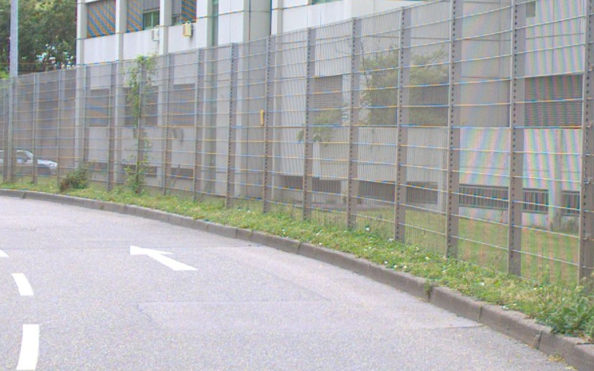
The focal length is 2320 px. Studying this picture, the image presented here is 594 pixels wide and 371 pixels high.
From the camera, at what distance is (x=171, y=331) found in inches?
677

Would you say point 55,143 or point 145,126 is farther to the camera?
point 55,143

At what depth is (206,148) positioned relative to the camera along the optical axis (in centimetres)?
3727

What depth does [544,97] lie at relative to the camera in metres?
18.9

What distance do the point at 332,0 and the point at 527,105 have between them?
57419mm

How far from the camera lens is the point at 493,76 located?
20.7m

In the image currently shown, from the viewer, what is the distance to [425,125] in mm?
23880

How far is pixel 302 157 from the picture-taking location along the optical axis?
30.6 meters

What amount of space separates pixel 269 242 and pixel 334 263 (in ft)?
13.6

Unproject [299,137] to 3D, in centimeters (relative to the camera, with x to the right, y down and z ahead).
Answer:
(3, -63, 3072)

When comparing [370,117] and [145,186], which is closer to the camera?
[370,117]

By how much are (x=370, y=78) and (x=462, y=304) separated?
822 cm

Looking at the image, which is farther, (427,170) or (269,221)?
(269,221)

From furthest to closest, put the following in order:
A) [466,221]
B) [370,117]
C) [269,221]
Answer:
[269,221], [370,117], [466,221]

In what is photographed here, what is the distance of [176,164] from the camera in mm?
39965

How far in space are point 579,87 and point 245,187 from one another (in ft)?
54.8

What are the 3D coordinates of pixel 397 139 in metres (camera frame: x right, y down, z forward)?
(1.10, -0.50, 25.15)

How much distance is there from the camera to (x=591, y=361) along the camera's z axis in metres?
14.2

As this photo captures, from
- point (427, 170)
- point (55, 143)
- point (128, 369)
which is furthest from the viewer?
point (55, 143)

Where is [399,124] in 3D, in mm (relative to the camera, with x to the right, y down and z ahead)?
(1117, -663, 25126)

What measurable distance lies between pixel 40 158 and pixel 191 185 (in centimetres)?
1485

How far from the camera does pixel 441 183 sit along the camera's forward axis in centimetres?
2297

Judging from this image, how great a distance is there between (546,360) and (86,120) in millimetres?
33929
